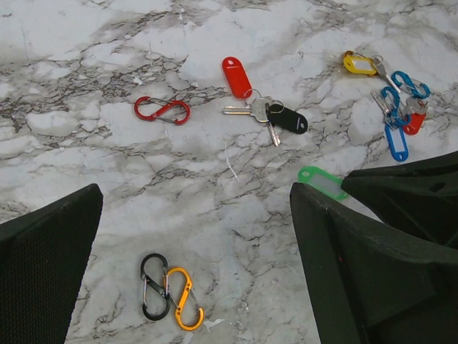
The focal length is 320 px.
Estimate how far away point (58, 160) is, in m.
0.267
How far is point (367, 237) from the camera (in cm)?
8.3
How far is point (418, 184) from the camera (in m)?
0.205
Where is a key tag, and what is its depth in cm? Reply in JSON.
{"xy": [355, 63], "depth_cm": 36.4}
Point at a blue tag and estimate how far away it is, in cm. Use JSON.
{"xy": [395, 138], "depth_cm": 36.6}
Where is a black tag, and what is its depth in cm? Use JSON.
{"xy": [288, 119], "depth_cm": 33.0}
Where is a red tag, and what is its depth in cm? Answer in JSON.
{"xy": [233, 68], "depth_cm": 32.9}
